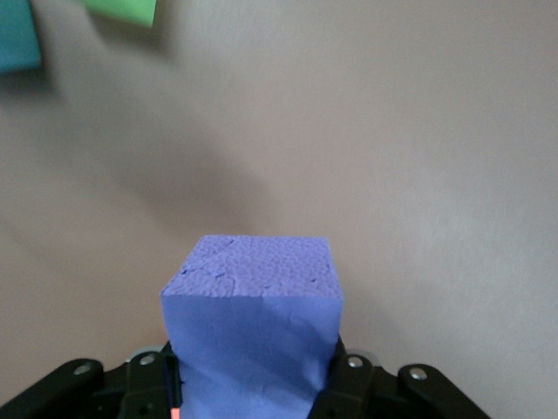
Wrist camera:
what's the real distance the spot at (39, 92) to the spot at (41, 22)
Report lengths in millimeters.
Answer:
56
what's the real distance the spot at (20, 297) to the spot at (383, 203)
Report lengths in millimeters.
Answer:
358
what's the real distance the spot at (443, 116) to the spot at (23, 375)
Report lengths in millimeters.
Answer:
472
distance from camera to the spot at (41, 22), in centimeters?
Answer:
28.2
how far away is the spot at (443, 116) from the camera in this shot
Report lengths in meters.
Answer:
0.272
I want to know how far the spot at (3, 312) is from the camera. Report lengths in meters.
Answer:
0.334
